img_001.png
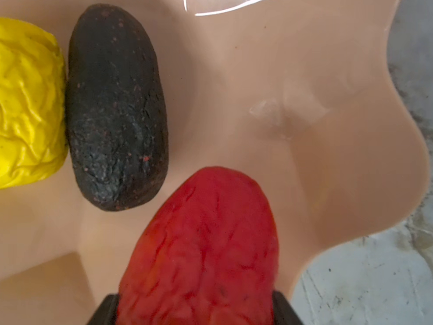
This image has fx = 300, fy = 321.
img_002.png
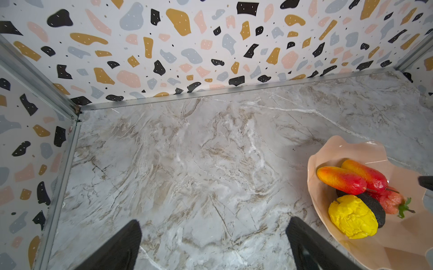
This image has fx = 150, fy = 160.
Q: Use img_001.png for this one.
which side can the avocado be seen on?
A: left
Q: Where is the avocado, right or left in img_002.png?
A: right
